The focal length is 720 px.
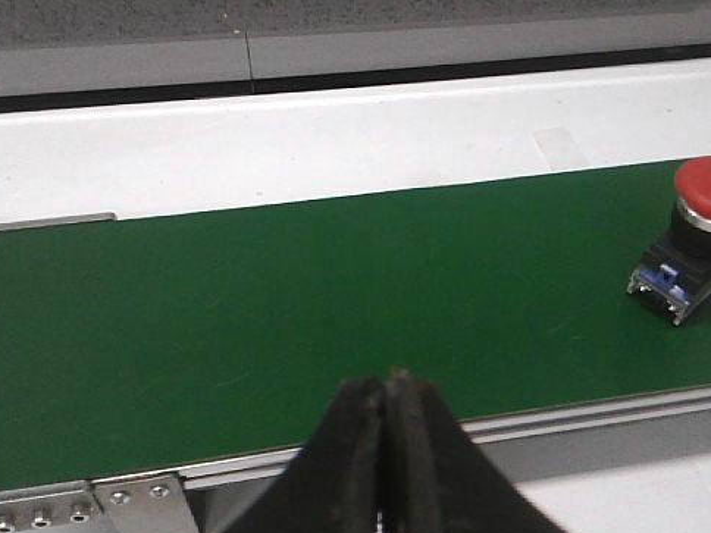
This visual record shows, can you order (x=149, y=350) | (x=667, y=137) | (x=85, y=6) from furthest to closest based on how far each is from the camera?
(x=667, y=137) → (x=85, y=6) → (x=149, y=350)

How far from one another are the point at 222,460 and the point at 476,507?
243 millimetres

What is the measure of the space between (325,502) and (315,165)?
0.459 metres

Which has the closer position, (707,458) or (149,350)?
(149,350)

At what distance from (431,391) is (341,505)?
33 mm

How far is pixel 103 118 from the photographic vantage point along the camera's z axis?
558mm

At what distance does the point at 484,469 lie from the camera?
0.275 ft

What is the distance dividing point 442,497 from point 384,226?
1.030ft

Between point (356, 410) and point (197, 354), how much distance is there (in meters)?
0.248

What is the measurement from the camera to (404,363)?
0.330 m

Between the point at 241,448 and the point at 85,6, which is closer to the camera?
the point at 241,448

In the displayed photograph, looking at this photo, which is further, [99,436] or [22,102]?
[22,102]

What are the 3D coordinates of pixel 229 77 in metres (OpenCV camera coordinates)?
(-0.099, -0.149, 0.571)

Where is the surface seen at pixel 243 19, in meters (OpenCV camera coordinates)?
(-0.081, -0.179, 0.527)

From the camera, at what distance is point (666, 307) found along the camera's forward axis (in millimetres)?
336

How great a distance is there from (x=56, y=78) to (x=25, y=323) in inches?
10.80

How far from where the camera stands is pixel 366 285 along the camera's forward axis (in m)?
0.361

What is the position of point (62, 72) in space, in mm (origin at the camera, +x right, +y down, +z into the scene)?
(-218, -145, 549)

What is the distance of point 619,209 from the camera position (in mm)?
394

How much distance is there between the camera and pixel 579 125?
55.5cm

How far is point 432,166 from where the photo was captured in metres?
0.524

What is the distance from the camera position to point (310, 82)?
1.918 ft

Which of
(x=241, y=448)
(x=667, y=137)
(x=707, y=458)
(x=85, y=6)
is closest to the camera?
(x=241, y=448)
